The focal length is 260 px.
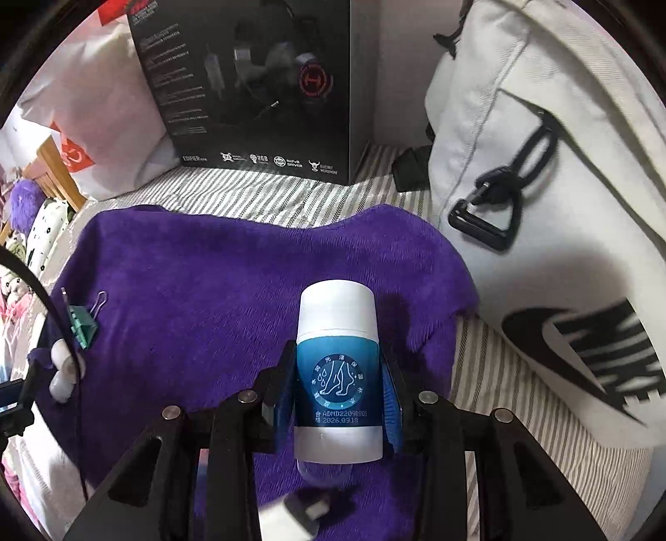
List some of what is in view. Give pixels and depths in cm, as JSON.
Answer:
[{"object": "Nike bag", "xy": [541, 207], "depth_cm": 7.7}, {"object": "blue-white stick tube", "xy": [338, 374], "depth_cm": 8.9}]

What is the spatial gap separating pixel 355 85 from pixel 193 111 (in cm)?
15.6

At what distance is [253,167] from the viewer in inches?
8.97

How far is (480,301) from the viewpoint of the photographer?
0.422 feet

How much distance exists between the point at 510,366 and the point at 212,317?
20.3 centimetres

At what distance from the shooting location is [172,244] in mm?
168

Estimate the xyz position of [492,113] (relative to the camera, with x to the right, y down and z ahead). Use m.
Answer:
(0.065, -0.072, 0.076)

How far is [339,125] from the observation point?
0.165m

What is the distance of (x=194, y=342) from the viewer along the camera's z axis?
0.146 m

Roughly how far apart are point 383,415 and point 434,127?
18.9 centimetres

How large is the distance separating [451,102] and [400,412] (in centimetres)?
13.7

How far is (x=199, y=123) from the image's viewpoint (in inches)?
7.36

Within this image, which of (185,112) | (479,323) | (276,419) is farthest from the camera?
(185,112)

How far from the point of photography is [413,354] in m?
0.123

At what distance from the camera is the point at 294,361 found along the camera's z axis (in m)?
0.101

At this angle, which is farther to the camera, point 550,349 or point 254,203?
point 254,203

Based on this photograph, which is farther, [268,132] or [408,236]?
[268,132]

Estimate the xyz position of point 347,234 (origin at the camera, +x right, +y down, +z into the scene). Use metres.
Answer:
(0.005, -0.027, 0.143)
